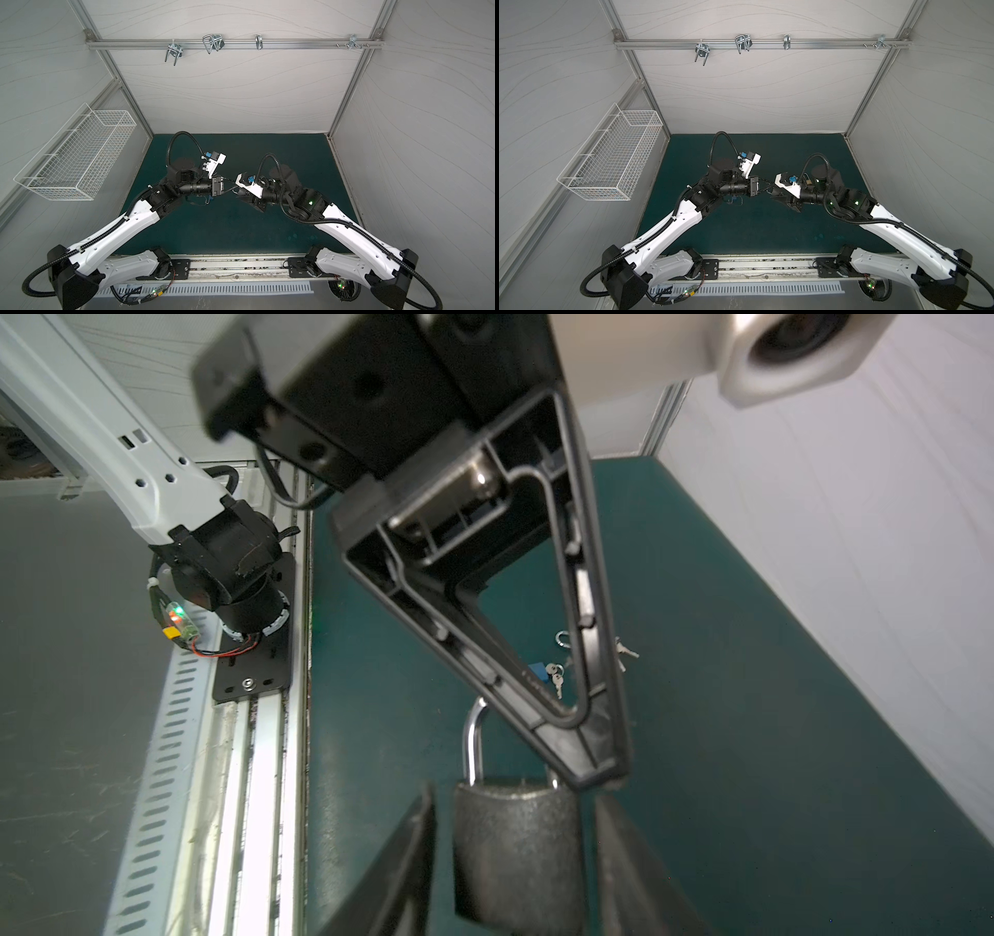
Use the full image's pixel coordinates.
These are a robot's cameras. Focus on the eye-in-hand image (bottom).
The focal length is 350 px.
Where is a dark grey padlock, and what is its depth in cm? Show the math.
Position in the image: (517, 852)
Opposite edges: (453, 816), (580, 816)
Size in pixels = 580 − 453 = 127 px
Physical size ≈ 3.1 cm
Depth = focal length × physical size / size in pixels = 350 × 3.1 / 127 = 8.5 cm
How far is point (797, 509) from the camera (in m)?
0.558
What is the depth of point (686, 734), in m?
0.426
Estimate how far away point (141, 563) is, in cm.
44.7
